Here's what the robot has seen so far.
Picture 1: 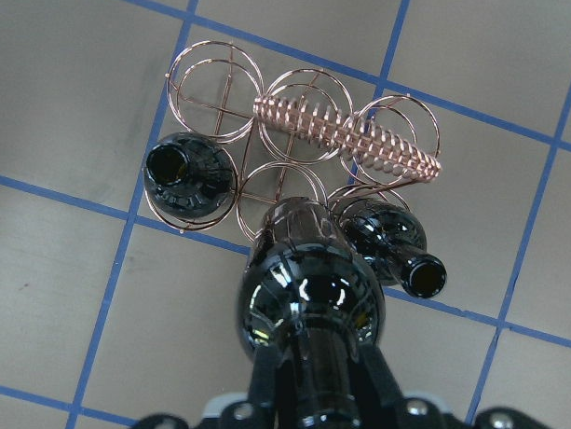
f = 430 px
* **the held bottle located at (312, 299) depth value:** 180 mm.
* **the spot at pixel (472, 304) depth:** 539 mm.
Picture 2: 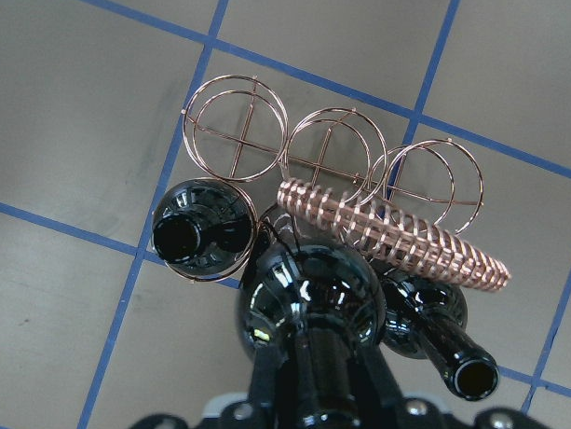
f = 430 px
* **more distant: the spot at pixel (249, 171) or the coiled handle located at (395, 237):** The spot at pixel (249, 171).
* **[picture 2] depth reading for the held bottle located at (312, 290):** 184 mm.
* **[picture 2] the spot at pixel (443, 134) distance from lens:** 472 mm.
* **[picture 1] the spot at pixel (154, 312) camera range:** 511 mm.
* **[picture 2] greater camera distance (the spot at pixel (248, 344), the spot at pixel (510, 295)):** The spot at pixel (510, 295).
